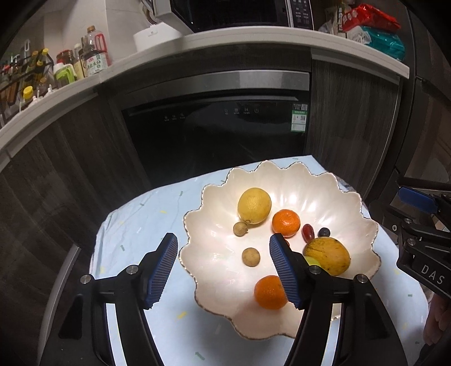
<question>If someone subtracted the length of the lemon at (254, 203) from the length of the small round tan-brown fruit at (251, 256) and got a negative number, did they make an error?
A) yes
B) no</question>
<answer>B) no</answer>
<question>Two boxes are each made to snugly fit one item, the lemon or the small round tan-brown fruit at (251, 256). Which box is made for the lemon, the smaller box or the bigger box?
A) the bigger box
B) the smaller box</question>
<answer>A) the bigger box</answer>
